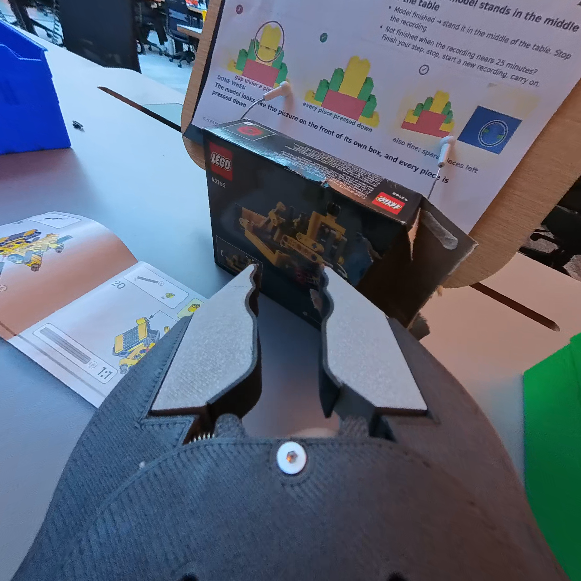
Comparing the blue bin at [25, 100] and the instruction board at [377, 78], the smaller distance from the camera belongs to the instruction board.
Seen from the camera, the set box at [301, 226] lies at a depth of 16.1cm.
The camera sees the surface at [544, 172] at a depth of 17.3cm.
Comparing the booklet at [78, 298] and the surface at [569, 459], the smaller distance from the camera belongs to the surface at [569, 459].
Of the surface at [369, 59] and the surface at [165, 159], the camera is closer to the surface at [369, 59].
